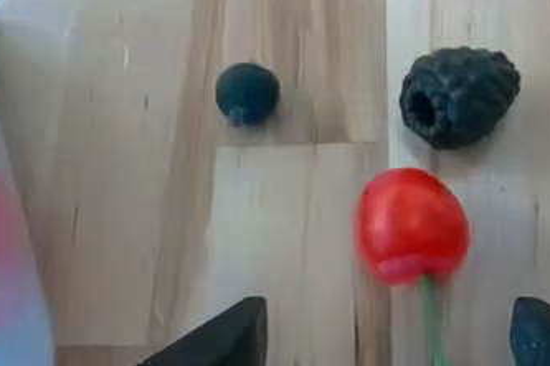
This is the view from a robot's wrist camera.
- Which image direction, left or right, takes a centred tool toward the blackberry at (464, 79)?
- right
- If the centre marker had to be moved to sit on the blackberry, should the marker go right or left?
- right
